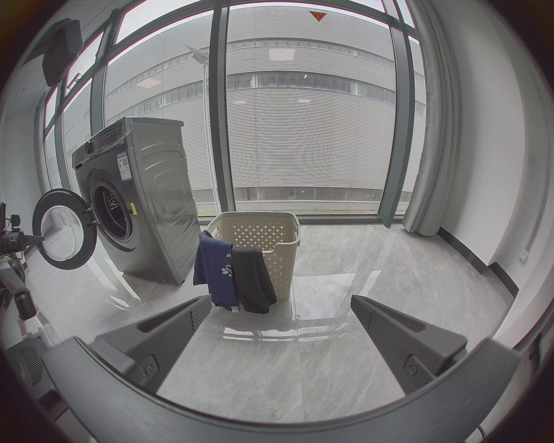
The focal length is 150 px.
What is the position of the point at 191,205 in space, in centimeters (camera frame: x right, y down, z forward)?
(-52.6, -9.5, 83.7)

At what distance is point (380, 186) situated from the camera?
125.6cm

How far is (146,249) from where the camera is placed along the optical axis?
0.571m

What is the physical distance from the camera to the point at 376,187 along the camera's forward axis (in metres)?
1.267

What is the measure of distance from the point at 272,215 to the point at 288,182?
62.0 centimetres

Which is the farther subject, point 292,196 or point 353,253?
point 292,196

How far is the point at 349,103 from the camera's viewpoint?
3.030ft

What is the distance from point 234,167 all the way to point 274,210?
1.695 feet

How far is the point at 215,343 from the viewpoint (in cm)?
47.0

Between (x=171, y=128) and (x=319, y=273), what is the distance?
111.4 centimetres

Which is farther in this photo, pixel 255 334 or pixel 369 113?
pixel 369 113

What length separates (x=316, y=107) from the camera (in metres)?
0.952

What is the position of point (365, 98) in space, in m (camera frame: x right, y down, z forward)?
(0.719, -0.995, 0.892)

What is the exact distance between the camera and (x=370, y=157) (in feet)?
3.714

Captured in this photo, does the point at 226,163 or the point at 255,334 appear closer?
the point at 255,334

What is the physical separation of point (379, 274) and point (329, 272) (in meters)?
0.319

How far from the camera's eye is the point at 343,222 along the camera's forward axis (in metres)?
1.338

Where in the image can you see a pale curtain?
[426, 144]
